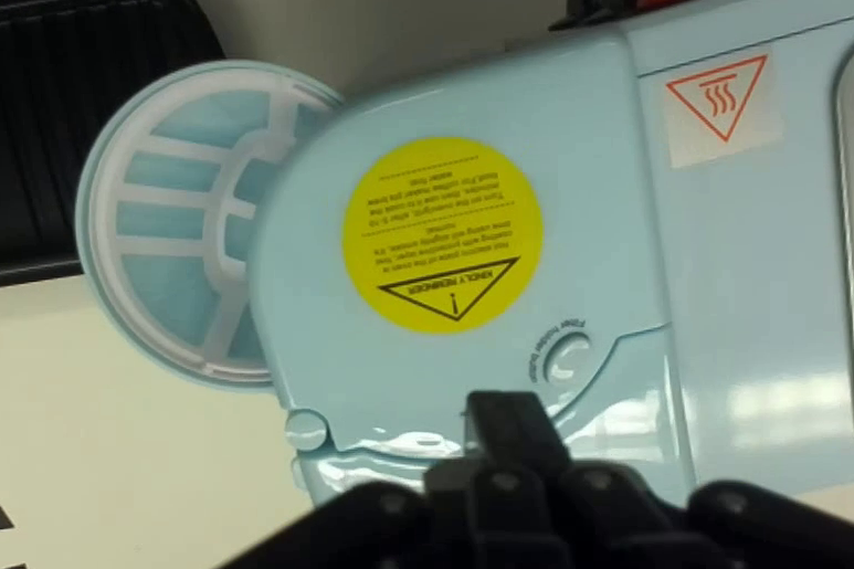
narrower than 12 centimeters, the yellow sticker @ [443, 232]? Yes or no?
Yes.
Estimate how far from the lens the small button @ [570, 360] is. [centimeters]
27.6
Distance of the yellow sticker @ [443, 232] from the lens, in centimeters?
26.4
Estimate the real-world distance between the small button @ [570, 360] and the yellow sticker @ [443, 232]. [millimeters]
62
